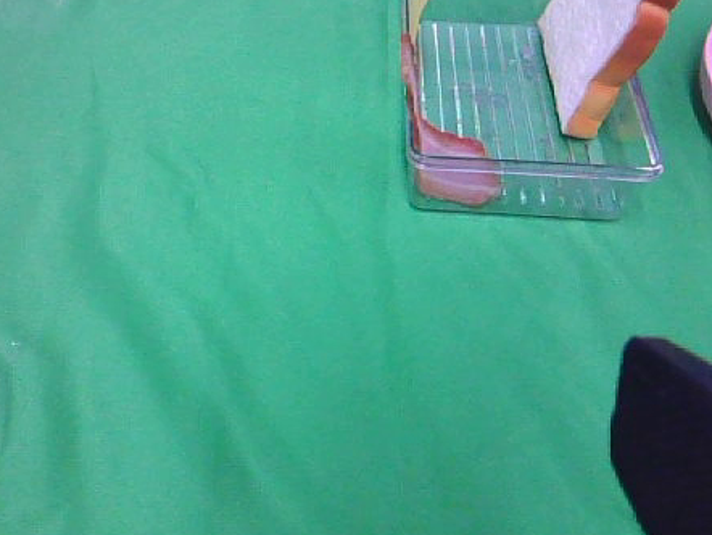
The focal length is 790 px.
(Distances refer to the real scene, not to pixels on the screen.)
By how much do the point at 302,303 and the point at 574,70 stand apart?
0.743ft

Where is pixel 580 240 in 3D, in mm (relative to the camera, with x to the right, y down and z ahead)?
(126, -16, 461)

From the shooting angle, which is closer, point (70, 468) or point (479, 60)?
point (70, 468)

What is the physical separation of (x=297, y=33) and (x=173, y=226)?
187 millimetres

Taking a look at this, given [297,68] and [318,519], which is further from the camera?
[297,68]

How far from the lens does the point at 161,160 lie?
471 millimetres

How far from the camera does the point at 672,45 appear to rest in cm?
56.6

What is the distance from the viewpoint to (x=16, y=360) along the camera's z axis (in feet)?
1.285

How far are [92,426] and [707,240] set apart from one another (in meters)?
0.346

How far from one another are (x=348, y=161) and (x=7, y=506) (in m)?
0.259

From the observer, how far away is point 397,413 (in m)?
0.392

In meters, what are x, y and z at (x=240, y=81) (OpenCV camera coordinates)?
(-0.076, -0.123, 0.515)

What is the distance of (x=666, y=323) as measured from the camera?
17.13 inches

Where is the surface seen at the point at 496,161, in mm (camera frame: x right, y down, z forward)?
(78, -59, 445)

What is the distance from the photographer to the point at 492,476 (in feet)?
1.248

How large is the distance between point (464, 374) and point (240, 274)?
5.02 inches

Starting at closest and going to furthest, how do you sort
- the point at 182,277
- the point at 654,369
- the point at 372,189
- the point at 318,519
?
the point at 654,369, the point at 318,519, the point at 182,277, the point at 372,189

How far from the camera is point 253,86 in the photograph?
1.686ft

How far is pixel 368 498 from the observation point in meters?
0.369

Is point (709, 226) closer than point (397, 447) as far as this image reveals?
No

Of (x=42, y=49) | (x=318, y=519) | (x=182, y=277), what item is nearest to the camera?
(x=318, y=519)

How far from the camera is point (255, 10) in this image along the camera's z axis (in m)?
0.558
